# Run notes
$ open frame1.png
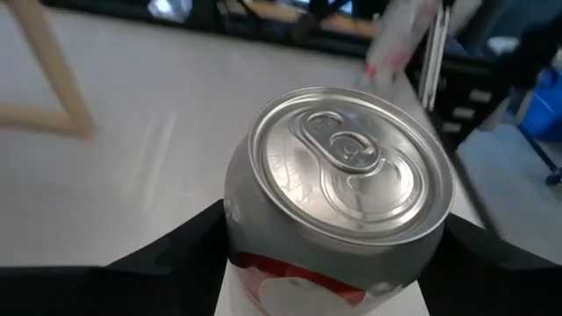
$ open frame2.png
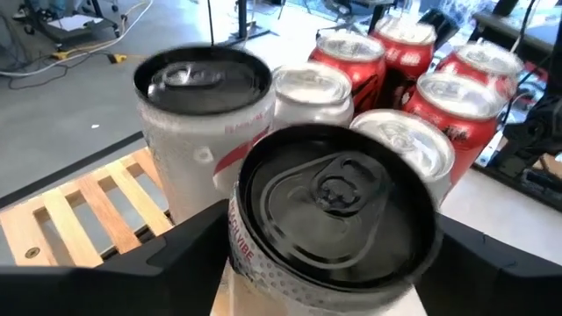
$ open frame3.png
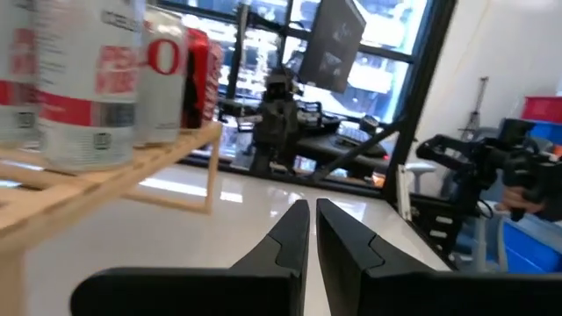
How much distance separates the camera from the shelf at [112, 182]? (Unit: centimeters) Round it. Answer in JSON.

{"answer_cm": 19}

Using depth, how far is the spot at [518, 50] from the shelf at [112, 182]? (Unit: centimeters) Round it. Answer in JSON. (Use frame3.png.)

{"answer_cm": 430}

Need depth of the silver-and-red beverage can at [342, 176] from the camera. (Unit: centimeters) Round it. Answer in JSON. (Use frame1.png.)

{"answer_cm": 7}

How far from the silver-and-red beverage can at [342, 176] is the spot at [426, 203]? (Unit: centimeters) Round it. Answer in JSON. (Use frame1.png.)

{"answer_cm": 2}

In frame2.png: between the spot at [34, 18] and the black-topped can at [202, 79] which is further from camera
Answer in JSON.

{"answer": "spot at [34, 18]"}

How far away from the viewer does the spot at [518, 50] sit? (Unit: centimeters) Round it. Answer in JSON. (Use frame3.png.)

{"answer_cm": 321}

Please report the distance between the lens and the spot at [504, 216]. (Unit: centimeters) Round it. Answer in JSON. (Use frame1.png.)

{"answer_cm": 151}

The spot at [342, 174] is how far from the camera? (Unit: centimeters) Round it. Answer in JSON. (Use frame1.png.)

{"answer_cm": 7}

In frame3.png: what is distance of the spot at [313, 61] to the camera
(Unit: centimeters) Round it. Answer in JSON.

{"answer_cm": 106}

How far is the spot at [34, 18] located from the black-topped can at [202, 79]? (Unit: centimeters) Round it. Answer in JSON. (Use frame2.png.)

{"answer_cm": 326}

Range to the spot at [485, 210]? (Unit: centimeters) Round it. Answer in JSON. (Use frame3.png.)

{"answer_cm": 83}

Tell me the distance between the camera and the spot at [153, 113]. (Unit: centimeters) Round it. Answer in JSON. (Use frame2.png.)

{"answer_cm": 10}

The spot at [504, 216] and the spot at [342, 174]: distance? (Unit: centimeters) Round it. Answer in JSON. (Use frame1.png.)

{"answer_cm": 188}

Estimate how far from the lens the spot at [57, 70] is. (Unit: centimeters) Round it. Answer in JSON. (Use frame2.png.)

{"answer_cm": 224}

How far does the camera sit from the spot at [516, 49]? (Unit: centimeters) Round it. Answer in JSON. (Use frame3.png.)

{"answer_cm": 320}

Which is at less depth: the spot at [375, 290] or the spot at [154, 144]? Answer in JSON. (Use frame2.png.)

{"answer": "spot at [375, 290]"}

